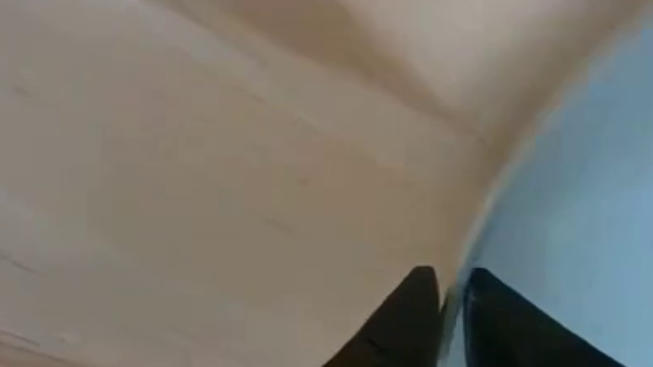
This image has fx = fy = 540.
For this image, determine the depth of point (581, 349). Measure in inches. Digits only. 2.6
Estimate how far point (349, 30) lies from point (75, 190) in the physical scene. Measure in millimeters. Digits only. 69
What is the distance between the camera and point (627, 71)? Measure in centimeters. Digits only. 11.8
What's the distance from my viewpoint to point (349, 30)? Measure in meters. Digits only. 0.117
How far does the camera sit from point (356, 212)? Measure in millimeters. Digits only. 126
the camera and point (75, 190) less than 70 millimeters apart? no
